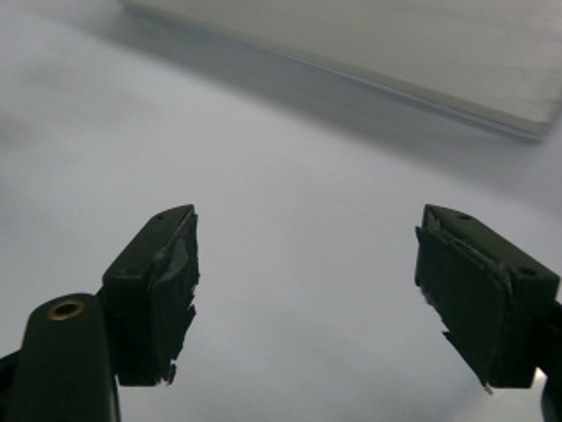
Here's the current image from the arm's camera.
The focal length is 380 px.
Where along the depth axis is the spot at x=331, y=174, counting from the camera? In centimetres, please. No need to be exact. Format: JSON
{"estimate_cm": 25}

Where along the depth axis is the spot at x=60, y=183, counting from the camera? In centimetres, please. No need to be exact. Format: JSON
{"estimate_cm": 30}

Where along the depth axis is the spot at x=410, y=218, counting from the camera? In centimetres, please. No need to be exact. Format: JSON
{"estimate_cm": 22}

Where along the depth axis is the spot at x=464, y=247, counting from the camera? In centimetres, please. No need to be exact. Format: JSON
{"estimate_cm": 8}

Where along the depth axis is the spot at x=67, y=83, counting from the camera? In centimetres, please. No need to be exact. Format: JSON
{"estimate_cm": 35}

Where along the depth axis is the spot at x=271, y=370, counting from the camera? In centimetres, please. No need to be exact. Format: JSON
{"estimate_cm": 20}

